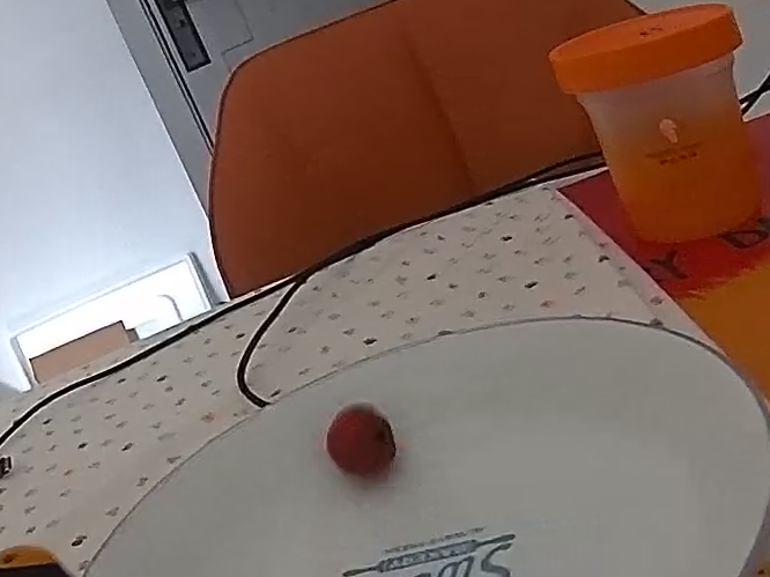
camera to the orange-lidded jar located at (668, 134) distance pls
37.6 cm
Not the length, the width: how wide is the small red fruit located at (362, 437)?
2.5 cm
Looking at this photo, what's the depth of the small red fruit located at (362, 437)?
30.1 cm
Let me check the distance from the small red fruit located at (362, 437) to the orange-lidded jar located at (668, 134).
22.6 cm
